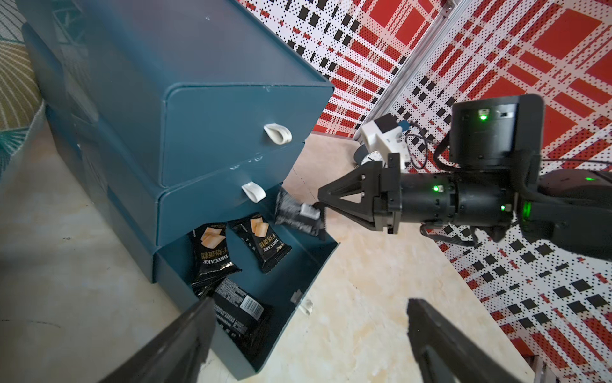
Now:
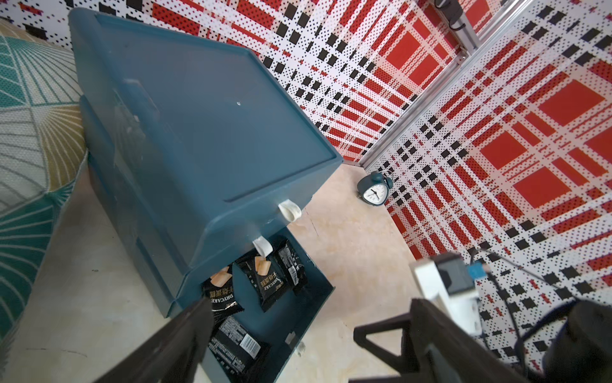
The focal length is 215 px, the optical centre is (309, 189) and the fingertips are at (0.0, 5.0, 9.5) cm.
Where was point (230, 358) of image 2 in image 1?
[230, 321]
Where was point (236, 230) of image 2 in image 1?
[215, 148]
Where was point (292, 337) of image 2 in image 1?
[298, 295]
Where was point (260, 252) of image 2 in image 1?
[253, 198]
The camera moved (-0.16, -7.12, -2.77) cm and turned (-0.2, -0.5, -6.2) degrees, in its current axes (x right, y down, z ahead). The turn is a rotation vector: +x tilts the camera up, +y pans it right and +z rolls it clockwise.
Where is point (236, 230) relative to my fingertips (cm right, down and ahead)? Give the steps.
Same point in image 1: (215, 148)
Lens distortion: small
Corrected for the turn = (215, 148) rotated by (0.2, 0.5, 6.2) degrees = (222, 138)
Shift in y = 138 − 230 = -92 px
Pixels from centre = 138 − 189 = -51 px
Depth = (focal length × move down − pixels from centre × move ahead) / shift = (215 × (-7.12) − (-51) × (-2.77)) / (-92) = (-1530.8 − 141.27) / (-92) = -1672.07 / (-92) = 18.2 cm
Right of the camera ≈ -6.1 cm
Down from the camera ≈ 3.3 cm
From the fingertips = (right, down, depth) − fingertips = (-6.1, 3.3, 18.2) − (0.0, 5.0, 9.5) = (-6.1, -1.7, 8.7) cm
Between the fingers? no
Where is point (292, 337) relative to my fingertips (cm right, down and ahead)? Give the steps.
Same point in image 1: (298, 295)
Lens distortion: small, but non-square pixels can throw off triangulation
Depth by eye ≈ 30.5 cm
Right of the camera ≈ -2.4 cm
Down from the camera ≈ 19.7 cm
From the fingertips = (right, down, depth) − fingertips = (-2.4, 19.7, 30.5) − (0.0, 5.0, 9.5) = (-2.4, 14.7, 21.0) cm
Between the fingers? no
